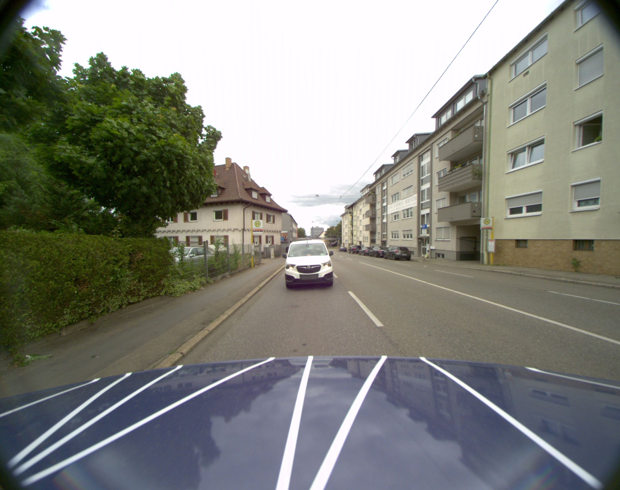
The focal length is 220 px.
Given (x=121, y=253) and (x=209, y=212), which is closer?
(x=121, y=253)

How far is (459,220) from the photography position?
17.1 metres

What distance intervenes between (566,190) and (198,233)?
30.2m

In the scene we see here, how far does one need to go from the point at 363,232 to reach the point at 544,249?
38.8 metres

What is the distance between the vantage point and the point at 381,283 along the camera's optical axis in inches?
360

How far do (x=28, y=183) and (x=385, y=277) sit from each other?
13.3m

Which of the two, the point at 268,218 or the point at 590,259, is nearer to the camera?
the point at 590,259

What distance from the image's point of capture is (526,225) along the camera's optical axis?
12785 millimetres

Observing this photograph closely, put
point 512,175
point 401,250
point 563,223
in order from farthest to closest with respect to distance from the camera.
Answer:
1. point 401,250
2. point 512,175
3. point 563,223

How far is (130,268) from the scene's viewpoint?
4.73m

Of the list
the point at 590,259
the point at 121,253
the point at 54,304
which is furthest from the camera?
the point at 590,259

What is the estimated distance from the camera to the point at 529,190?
12608 millimetres

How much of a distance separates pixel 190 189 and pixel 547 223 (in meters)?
16.9

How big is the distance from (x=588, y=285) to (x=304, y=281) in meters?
10.9

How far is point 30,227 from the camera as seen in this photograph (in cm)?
548

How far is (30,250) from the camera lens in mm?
3072

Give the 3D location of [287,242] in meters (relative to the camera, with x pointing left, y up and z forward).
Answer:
(5.53, 1.27, 51.55)

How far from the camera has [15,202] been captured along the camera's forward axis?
21.5 ft

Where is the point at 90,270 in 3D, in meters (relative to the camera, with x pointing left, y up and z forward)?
(3.85, -0.40, 3.80)

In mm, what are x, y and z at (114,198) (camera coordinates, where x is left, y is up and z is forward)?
(4305, 1062, 4764)

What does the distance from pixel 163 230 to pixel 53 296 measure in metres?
3.20

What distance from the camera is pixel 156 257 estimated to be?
552cm

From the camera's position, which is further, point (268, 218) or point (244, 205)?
point (268, 218)
